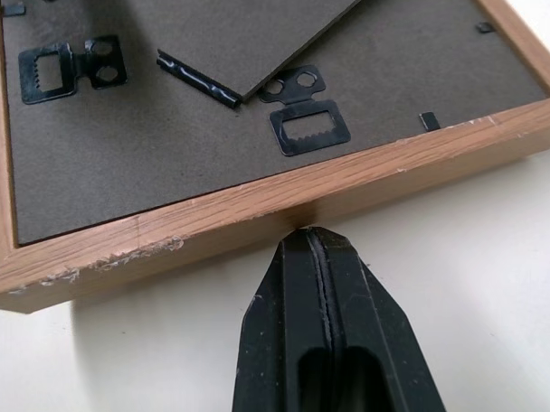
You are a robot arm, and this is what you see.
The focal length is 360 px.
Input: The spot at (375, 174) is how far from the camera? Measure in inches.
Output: 3.7 inches
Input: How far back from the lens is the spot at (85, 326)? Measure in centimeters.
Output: 10.7 centimeters
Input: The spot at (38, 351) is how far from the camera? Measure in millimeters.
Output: 105 millimeters
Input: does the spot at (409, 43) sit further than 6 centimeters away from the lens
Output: yes
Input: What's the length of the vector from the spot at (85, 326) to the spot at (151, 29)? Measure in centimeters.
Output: 9.6 centimeters
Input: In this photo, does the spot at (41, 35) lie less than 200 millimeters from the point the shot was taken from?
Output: yes
